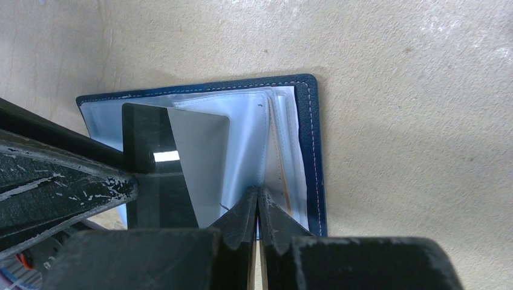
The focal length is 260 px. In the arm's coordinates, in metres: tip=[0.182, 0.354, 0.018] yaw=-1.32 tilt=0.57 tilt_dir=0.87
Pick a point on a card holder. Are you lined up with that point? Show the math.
Card holder: pixel (311, 151)
Going straight down, the gripper lands at: (264, 186)
Error right in the picture ≈ 0.027 m
Error up in the picture ≈ 0.029 m
Picture right, in the arm's axes = (cos(yaw), sin(yaw)) = (cos(-1.32), sin(-1.32)) = (0.248, -0.969)
Picture up, in the arm's axes = (-sin(yaw), cos(yaw)) = (0.969, 0.248)
Move = error right × picture right + error up × picture up = 0.027 × (0.248, -0.969) + 0.029 × (0.969, 0.248) = (0.035, -0.019) m
New position = tip + move = (0.182, 0.354) + (0.035, -0.019) = (0.217, 0.335) m
Distance to move = √(0.035² + (-0.019)²) = 0.040 m
Lined up (within 0.02 m)? 0.040 ≥ 0.02, so no
